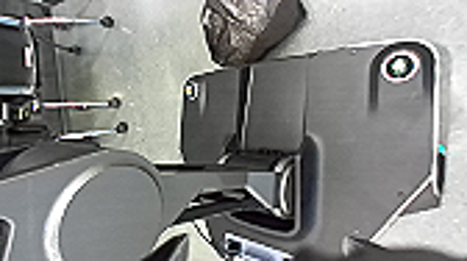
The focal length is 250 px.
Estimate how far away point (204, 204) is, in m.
0.42
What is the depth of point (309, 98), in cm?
55.0
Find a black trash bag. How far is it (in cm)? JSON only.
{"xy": [246, 23], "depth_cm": 75.2}
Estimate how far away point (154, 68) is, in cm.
133.5
